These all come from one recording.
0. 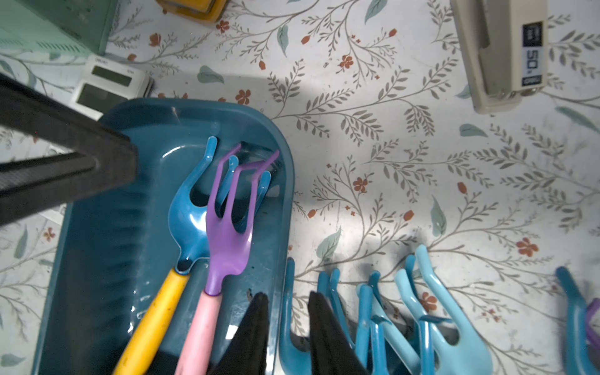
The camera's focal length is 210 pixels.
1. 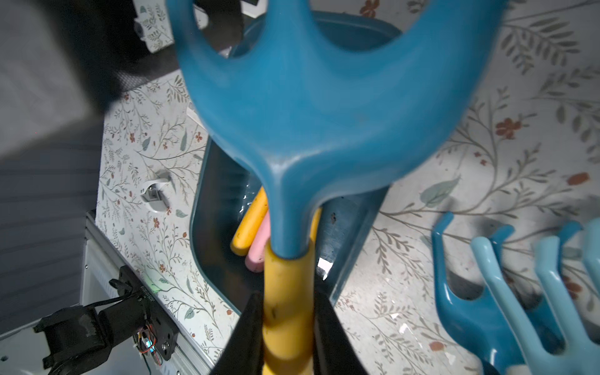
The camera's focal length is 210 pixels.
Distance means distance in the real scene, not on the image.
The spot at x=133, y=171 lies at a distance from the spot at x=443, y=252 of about 19.6 in.
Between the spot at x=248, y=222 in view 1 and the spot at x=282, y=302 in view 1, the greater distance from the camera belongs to the spot at x=248, y=222 in view 1.
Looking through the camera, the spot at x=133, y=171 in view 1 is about 16.1 in away.
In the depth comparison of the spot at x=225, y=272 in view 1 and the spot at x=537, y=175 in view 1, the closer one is the spot at x=537, y=175 in view 1.
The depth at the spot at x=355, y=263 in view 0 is 7.5 in.
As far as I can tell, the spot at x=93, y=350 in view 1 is 12.8 in from the camera.
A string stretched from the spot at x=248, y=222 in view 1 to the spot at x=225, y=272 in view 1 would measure 2.2 in.
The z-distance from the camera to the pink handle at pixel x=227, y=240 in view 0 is 6.5 in.
